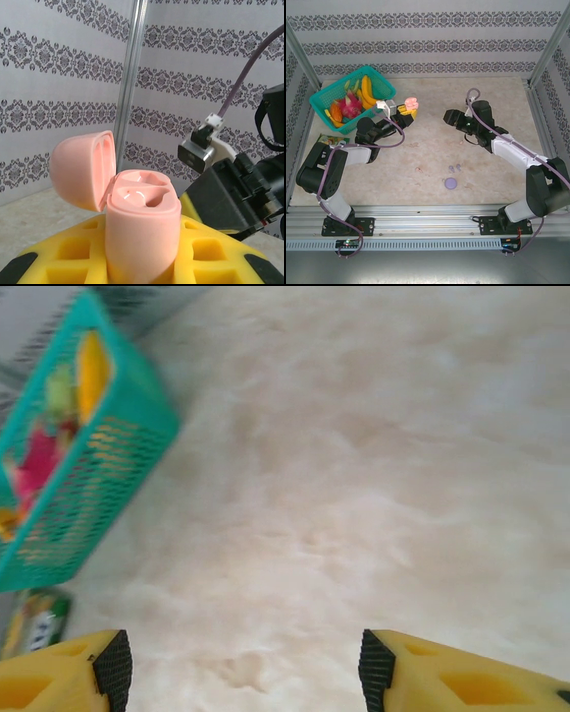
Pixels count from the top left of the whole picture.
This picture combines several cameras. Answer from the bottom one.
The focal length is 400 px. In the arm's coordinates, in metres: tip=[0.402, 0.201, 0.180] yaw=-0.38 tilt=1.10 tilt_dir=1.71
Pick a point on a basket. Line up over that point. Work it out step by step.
Basket: at (111, 485)
Spot straight below the gripper: (470, 665)
Offset right in the picture ~ -0.313 m
Offset up in the picture ~ 0.196 m
Picture right, in the arm's axes = (cos(yaw), sin(yaw)) = (cos(-0.38), sin(-0.38)) = (0.929, -0.371)
Picture up, in the arm's axes = (-sin(yaw), cos(yaw)) = (0.371, 0.929)
Move = offset right * picture right + offset up * picture up = -0.313 * (0.929, -0.371) + 0.196 * (0.371, 0.929) = (-0.218, 0.298) m
New position = tip + move = (0.402, 0.201) + (-0.218, 0.298) = (0.184, 0.499) m
Length of the move = sqrt((-0.218)**2 + 0.298**2) = 0.369 m
Already lined up (within 0.02 m)? 0.369 >= 0.02, so no
